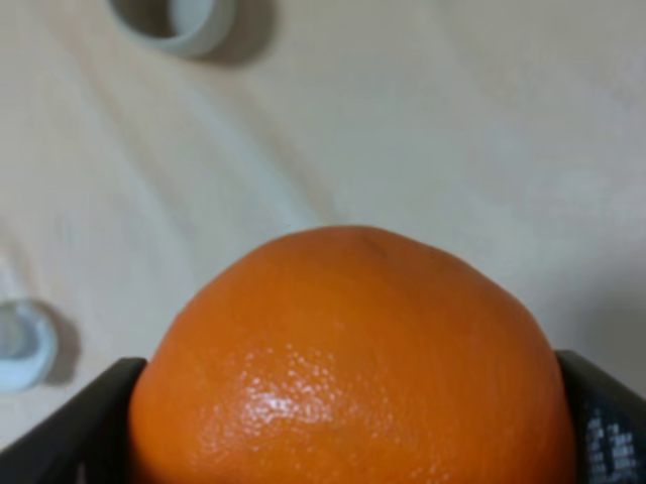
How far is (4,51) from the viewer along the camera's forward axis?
0.326 metres

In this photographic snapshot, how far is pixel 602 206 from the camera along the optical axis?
0.309 metres

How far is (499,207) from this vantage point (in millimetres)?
314

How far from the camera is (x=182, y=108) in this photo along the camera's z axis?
1.056 feet

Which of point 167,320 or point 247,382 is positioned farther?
point 167,320

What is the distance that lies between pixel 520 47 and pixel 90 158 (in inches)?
8.96

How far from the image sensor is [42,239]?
0.340 metres

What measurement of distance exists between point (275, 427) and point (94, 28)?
29.9cm

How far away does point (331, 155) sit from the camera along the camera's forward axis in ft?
1.044

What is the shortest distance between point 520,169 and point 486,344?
0.244 metres

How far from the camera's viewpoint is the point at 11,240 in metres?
0.342

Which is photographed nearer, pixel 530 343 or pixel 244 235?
pixel 530 343

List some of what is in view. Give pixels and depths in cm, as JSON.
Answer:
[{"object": "fruit", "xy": [348, 368], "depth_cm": 7.9}]

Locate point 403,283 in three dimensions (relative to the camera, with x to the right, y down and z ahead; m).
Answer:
(0.011, 0.006, 0.088)

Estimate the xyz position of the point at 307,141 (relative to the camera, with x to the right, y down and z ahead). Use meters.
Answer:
(-0.009, -0.052, 0.318)

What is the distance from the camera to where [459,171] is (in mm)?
313

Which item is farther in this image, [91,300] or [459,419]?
[91,300]

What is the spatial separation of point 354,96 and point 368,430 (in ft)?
0.840
